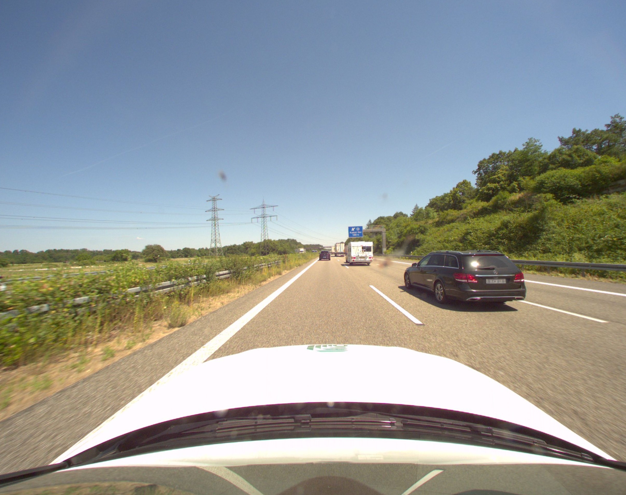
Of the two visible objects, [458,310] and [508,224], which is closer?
[458,310]

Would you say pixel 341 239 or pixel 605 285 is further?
pixel 341 239

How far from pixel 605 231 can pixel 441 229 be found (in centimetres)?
3062

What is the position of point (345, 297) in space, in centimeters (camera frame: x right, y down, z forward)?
(108, 161, 807)

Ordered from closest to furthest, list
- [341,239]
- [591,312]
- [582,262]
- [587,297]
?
[591,312]
[587,297]
[582,262]
[341,239]

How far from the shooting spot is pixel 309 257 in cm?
4820

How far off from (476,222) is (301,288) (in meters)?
33.5

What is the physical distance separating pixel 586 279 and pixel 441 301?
33.1 ft

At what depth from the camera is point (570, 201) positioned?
22.8 metres

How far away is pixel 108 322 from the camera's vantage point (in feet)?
16.1

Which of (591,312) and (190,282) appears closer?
(591,312)

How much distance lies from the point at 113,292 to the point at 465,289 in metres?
7.02

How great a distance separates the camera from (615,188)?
2024 centimetres

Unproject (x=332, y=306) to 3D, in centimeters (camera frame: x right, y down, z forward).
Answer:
(54, 159, 678)

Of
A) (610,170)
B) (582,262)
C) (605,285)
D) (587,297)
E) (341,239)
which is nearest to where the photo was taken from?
(587,297)

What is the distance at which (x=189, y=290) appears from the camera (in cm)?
761

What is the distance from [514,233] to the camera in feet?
75.3

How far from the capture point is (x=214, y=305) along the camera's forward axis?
7.40 m

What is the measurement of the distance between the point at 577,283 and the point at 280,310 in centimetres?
1242

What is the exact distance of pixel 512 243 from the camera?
22.8 metres

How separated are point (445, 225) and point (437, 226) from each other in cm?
382

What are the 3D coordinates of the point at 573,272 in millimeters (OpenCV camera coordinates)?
(15881, 1494, 14528)

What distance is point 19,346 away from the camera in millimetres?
3534
